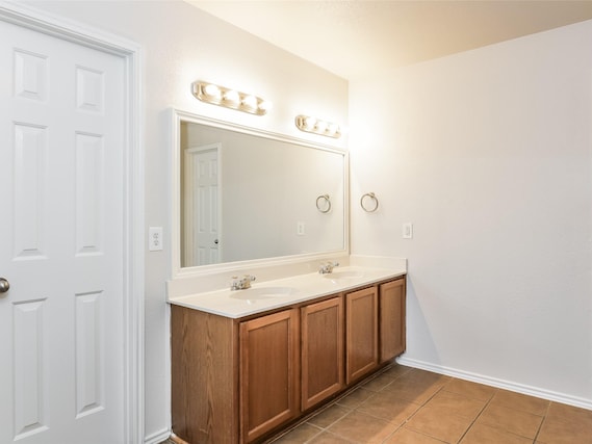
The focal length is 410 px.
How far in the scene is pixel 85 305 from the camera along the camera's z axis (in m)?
1.92

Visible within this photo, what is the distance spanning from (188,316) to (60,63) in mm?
1313

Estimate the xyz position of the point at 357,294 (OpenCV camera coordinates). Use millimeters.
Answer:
(402, 477, 2651)

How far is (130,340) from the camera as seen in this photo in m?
2.02

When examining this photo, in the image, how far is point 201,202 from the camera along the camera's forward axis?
234cm

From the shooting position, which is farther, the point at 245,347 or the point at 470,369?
the point at 470,369

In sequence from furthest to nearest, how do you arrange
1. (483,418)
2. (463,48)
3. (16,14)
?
(463,48), (483,418), (16,14)

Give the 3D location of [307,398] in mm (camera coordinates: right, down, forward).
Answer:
(64, 991, 2273)

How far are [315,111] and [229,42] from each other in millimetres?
924

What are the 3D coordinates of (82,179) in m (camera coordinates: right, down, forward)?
(-0.99, -0.20, 1.90)

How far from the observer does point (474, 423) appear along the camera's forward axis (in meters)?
2.30

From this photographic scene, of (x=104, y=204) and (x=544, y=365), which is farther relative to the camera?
(x=544, y=365)

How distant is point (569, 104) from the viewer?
251 centimetres

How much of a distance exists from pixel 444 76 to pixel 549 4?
0.81 meters

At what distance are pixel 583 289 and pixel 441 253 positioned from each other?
887 mm

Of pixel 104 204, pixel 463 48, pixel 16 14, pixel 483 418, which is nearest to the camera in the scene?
pixel 16 14

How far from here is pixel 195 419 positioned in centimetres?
205

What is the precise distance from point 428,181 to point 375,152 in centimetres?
52

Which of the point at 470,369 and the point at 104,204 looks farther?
the point at 470,369

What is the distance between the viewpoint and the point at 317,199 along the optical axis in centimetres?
324

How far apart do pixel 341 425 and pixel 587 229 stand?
1.89 metres

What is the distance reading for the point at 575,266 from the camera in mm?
2506

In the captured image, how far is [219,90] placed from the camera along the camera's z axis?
235 cm
